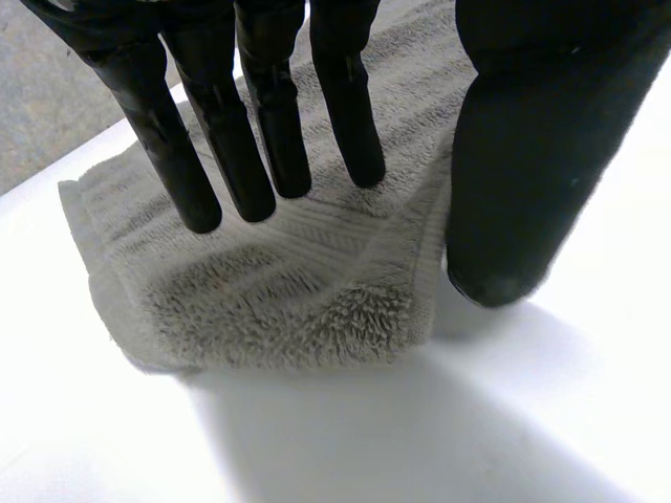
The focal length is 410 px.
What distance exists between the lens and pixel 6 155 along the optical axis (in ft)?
1.775

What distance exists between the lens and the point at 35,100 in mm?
539

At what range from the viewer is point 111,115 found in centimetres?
59.3

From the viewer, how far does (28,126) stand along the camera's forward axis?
544 millimetres

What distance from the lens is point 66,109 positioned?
0.561 metres

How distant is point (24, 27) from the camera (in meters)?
0.511
